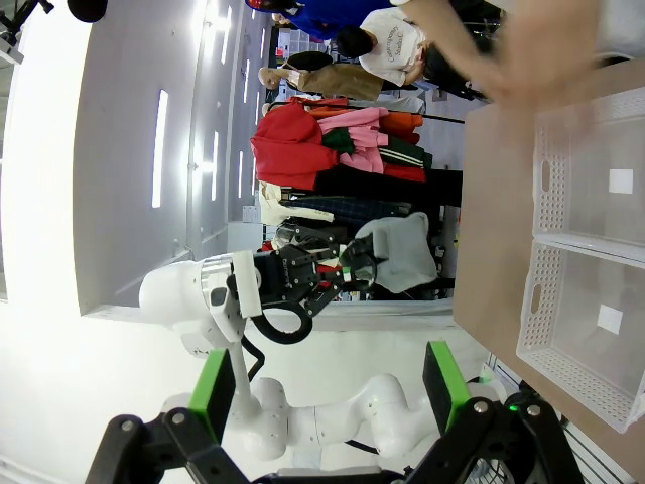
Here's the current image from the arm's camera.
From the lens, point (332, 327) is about 77 inches away.
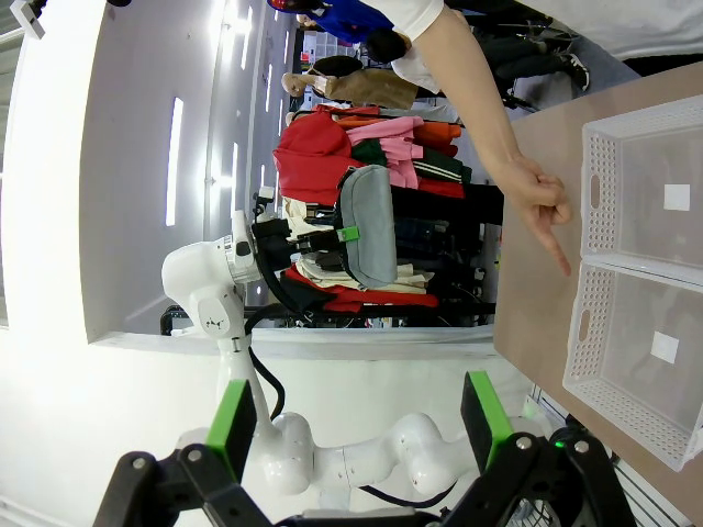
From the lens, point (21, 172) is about 62 inches away.
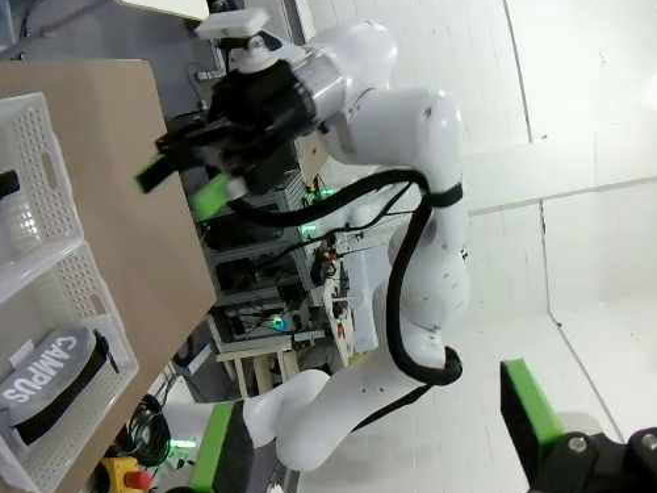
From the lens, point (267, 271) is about 114 inches away.
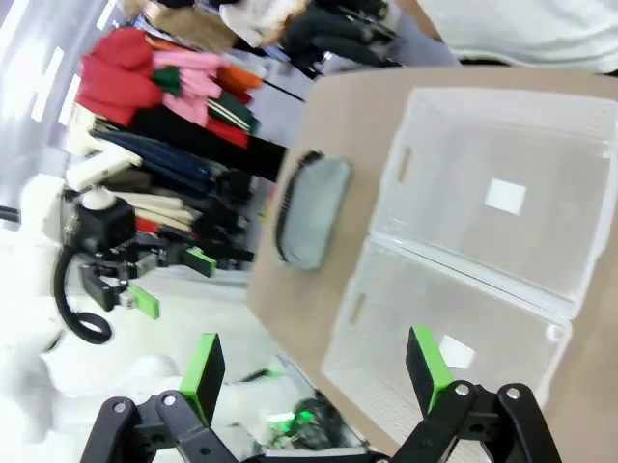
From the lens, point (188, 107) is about 57 inches away.
